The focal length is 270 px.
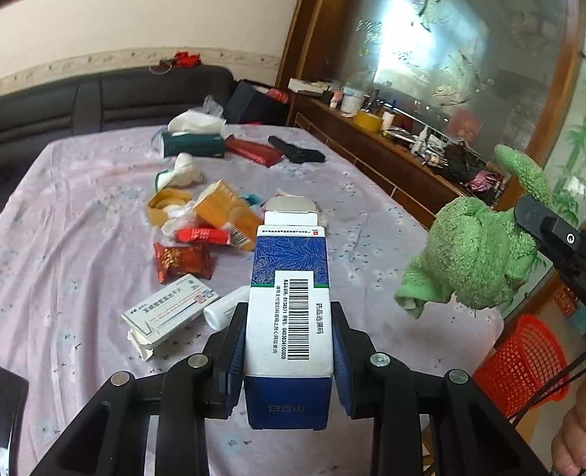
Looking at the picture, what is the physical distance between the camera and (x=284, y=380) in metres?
0.088

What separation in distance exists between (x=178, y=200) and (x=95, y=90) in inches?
52.63

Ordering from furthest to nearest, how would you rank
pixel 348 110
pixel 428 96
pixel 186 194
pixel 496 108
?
pixel 348 110
pixel 428 96
pixel 496 108
pixel 186 194

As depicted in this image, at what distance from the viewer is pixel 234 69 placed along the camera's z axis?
5.003ft

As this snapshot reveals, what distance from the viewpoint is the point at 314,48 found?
118.8 centimetres

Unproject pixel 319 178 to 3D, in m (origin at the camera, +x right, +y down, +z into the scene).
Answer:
(0.066, -0.147, 0.639)

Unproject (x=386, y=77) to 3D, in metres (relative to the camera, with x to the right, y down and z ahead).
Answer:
(0.413, -0.706, 0.956)

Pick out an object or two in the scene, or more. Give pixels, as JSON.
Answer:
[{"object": "purple tablecloth", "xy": [54, 235]}, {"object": "etched glass panel", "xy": [429, 28]}]

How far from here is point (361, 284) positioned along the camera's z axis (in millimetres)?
387

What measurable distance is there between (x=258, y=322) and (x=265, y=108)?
145.3cm

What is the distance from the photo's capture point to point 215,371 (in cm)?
7.1

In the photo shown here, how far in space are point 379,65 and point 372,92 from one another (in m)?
0.161

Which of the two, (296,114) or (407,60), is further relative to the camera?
(296,114)

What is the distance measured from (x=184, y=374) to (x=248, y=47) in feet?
6.466

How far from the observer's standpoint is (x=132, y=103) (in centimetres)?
115.5

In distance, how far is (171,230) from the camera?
1.112ft

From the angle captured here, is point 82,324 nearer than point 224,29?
Yes

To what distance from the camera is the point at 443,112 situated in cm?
77.3
